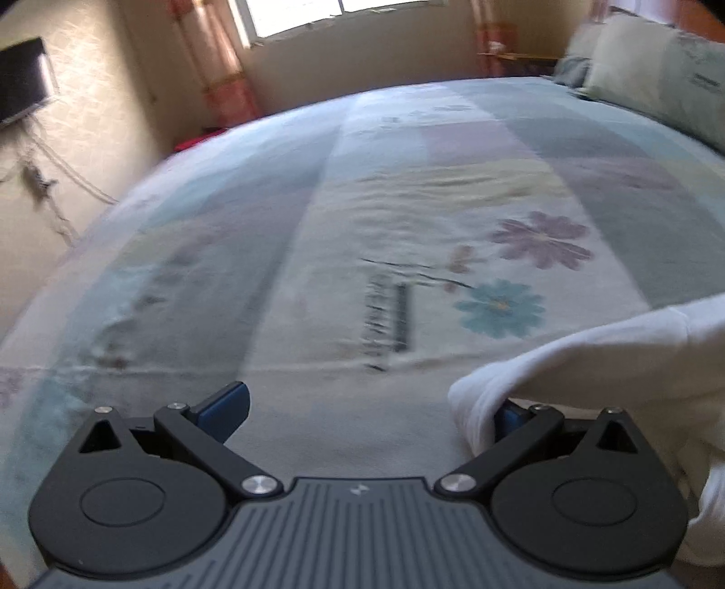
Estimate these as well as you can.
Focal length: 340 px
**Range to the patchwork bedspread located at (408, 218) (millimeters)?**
372 mm

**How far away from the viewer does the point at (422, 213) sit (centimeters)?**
37.4 cm

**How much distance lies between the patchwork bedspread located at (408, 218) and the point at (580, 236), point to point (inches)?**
7.5 in

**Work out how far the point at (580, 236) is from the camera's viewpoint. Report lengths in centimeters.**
28.7 cm

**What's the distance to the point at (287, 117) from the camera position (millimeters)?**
1075 mm

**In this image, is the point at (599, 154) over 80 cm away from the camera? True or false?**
False

